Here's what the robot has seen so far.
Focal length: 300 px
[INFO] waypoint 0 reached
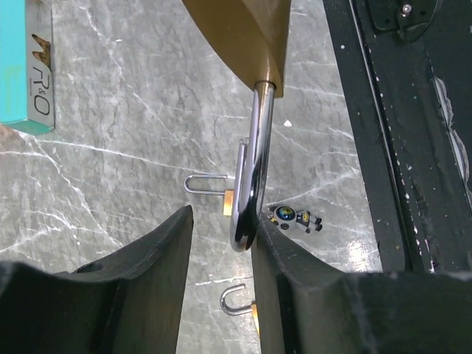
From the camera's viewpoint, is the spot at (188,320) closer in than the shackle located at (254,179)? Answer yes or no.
no
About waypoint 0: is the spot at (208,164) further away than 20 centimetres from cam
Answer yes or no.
yes
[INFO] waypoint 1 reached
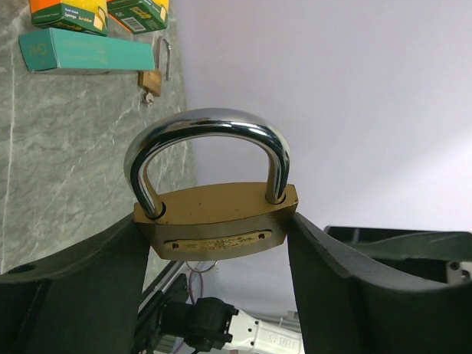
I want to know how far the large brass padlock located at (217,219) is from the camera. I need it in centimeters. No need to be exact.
approximately 11 centimetres
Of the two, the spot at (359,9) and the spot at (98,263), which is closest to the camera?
the spot at (98,263)
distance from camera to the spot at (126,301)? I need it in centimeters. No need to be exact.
approximately 11 centimetres
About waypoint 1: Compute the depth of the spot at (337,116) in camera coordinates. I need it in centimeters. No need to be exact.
approximately 64 centimetres
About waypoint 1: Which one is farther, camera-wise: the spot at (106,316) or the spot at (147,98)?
the spot at (147,98)
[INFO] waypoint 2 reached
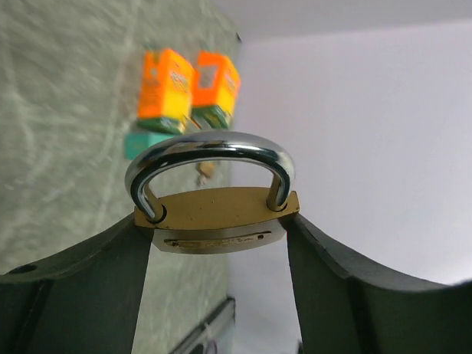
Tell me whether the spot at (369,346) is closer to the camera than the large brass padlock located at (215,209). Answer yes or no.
yes
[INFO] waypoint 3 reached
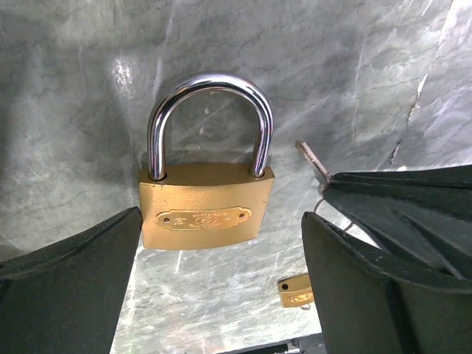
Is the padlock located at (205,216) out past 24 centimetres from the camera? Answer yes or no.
no
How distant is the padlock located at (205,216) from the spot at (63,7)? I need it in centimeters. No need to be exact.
approximately 10 centimetres
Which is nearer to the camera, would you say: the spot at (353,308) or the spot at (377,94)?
the spot at (353,308)
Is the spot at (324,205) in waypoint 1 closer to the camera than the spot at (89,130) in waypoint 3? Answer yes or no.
no
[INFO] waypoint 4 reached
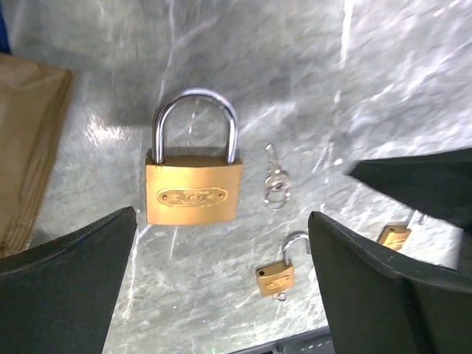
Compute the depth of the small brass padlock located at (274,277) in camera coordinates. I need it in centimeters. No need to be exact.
approximately 29 centimetres
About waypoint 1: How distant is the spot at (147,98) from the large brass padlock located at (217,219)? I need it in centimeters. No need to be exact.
approximately 48 centimetres
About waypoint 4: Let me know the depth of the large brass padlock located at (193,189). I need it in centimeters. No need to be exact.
approximately 21 centimetres
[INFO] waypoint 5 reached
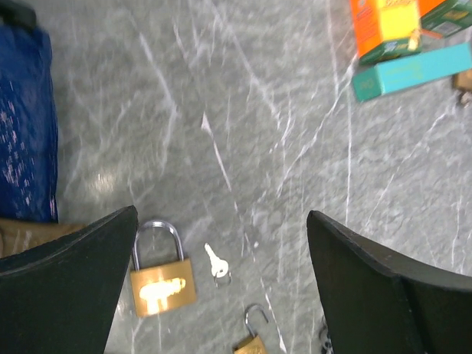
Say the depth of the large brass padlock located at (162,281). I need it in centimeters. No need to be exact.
approximately 32 centimetres
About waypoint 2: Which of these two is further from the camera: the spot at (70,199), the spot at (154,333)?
the spot at (154,333)
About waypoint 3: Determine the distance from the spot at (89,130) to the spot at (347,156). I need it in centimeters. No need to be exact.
approximately 13 centimetres
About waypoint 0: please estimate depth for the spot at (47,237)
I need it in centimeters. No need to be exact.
approximately 39 centimetres
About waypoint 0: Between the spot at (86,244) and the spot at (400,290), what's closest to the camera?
the spot at (400,290)
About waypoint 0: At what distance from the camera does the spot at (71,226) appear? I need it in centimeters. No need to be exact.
approximately 39 centimetres
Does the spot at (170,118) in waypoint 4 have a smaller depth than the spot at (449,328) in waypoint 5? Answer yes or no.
no
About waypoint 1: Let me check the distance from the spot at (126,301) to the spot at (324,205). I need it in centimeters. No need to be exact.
approximately 66 centimetres
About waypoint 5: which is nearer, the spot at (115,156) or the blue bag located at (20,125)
the blue bag located at (20,125)
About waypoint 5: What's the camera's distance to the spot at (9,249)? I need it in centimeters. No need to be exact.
approximately 25 centimetres
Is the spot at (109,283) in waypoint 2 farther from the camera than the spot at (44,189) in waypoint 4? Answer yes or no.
no
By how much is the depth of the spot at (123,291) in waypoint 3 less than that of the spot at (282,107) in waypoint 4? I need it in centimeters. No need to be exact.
9 centimetres
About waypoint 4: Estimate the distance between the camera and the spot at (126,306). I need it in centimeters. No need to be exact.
approximately 28 centimetres
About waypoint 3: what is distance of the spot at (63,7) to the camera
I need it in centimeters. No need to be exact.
approximately 10 centimetres
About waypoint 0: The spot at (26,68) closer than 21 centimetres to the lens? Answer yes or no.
no
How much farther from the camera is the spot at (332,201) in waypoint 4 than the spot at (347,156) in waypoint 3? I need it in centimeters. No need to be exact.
10 centimetres
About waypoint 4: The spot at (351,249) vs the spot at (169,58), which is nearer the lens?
the spot at (351,249)
